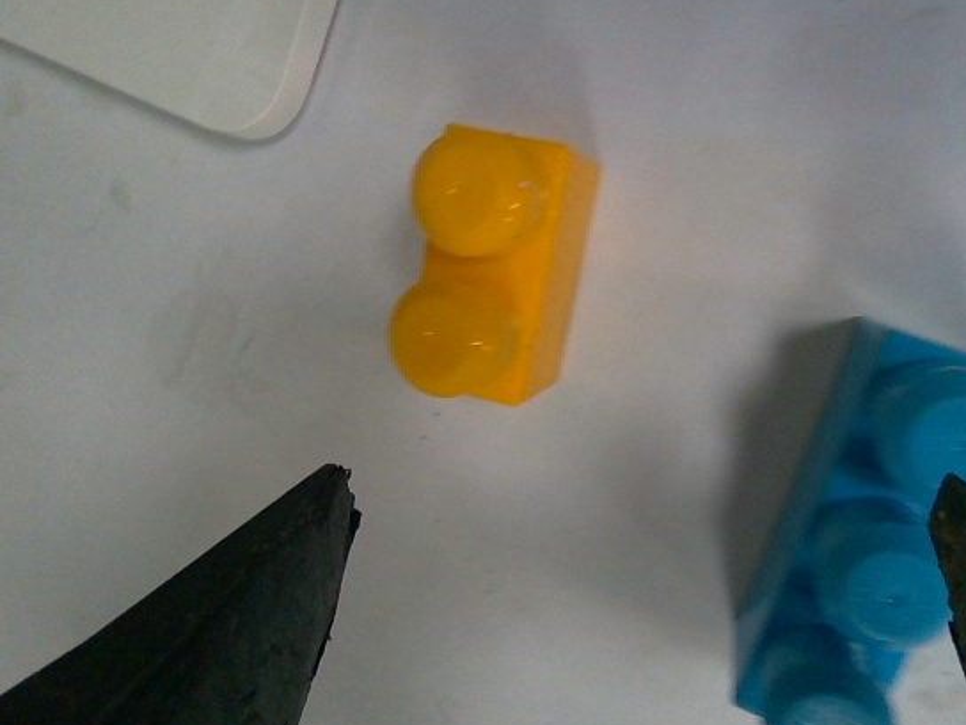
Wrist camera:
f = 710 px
Horizontally, the yellow block @ (503, 201) is offset from the gripper to the left.
Seen from the wrist camera, the yellow block @ (503, 201) sits off the gripper axis vertically, at 17 mm up.
The forward offset of the yellow block @ (503, 201) from the gripper's fingertips along the approach axis is 81 mm.
